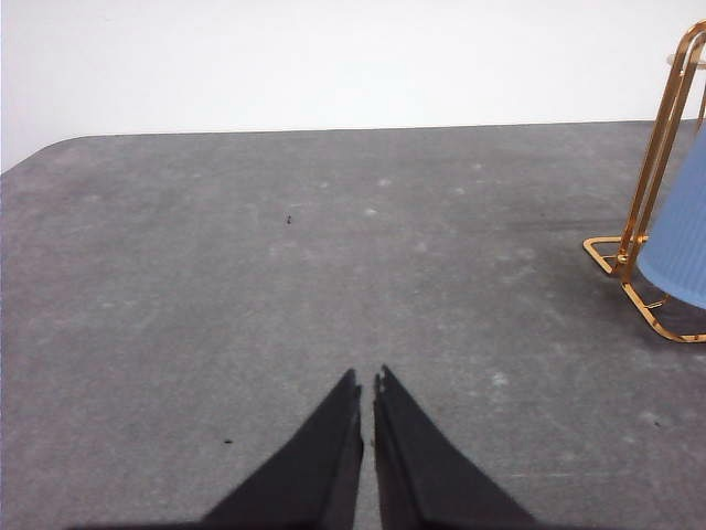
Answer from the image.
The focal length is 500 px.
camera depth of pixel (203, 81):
682 millimeters.
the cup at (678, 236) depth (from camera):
283 millimeters.
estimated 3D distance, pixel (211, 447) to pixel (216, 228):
248 millimeters.
